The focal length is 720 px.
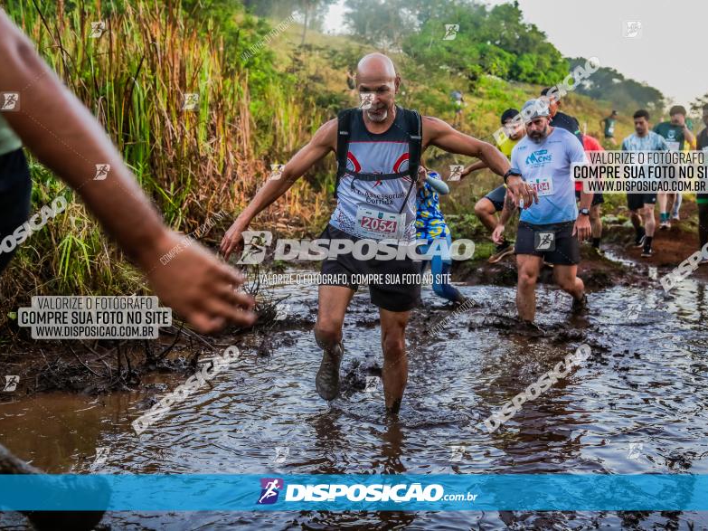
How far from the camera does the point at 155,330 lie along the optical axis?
5.93 m

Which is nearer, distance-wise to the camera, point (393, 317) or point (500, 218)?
point (393, 317)

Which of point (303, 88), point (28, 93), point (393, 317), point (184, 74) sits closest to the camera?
point (28, 93)

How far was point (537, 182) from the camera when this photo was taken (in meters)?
7.07

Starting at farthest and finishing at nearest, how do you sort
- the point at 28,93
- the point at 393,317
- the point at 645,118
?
the point at 645,118, the point at 393,317, the point at 28,93

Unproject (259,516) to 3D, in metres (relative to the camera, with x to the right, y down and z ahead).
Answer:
(-0.44, 1.18, 3.42)

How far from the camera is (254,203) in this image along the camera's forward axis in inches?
175

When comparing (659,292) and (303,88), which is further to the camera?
(303,88)

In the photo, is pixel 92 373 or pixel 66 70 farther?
pixel 66 70

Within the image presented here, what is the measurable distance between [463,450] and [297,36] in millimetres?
32670

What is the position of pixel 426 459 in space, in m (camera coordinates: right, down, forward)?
(0.41, 1.10, 4.10)

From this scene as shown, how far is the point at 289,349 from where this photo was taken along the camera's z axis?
6526 mm

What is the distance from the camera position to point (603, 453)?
4.17 metres

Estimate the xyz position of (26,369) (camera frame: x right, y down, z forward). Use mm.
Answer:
(-2404, 764, 5354)

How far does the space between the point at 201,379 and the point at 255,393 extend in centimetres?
50

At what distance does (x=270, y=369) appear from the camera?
587cm

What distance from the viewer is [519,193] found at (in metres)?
4.39

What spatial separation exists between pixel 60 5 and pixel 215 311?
610 cm

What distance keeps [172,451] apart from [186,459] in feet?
0.44

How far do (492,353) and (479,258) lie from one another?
445 centimetres

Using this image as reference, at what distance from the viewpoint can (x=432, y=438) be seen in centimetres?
442

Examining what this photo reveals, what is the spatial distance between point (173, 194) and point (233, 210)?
1.32m

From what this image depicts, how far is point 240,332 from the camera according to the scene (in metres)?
6.89
